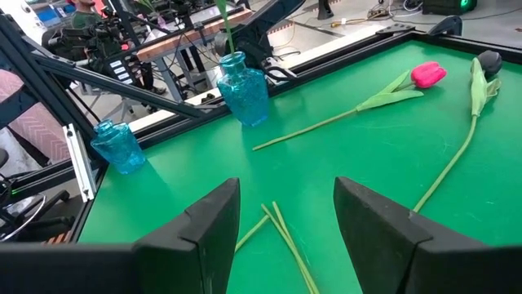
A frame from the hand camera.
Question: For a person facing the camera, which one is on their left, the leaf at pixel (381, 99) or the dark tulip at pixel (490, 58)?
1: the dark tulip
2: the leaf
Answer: 1: the dark tulip

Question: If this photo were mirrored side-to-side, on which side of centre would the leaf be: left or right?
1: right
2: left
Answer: 2: left

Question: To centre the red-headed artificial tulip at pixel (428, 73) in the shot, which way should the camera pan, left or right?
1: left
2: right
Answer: 2: right

